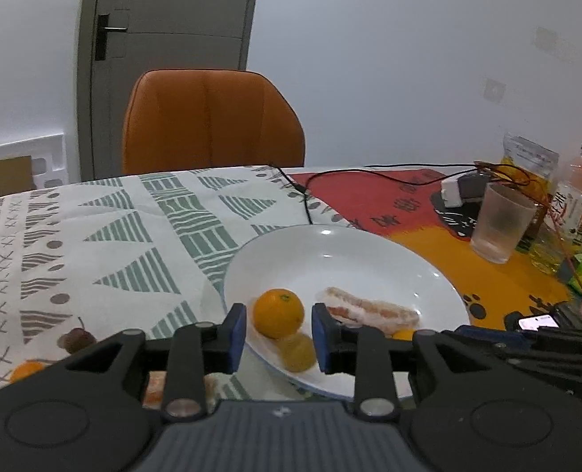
est. distance the orange chair at pixel (212, 122) to the peeled pomelo wedge at pixel (373, 311) (cm):
67.2
range to the patterned cloth at pixel (62, 247) (cm):
29.0
the point at (31, 64) camera depth (cm):
100.1
the orange chair at pixel (212, 122) depth value (cm):
77.4
the white plate at pixel (373, 256)/the point at (234, 390) farther from lens:
white plate at pixel (373, 256)
viewer distance to the peeled pomelo wedge at pixel (373, 311) (cm):
26.0
which farther the point at (469, 104) or the point at (251, 182):
point at (469, 104)
the point at (286, 162) depth (from camera) (cm):
85.3
